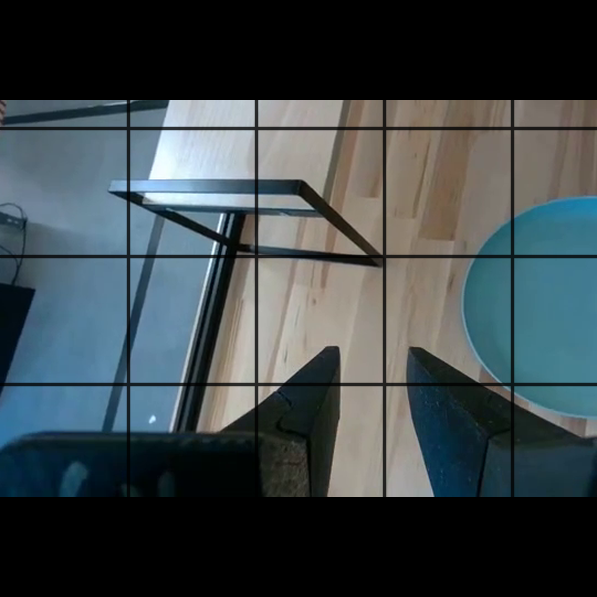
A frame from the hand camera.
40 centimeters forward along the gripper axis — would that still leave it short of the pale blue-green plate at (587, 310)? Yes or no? No.
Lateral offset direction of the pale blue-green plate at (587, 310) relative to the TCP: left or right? Right.
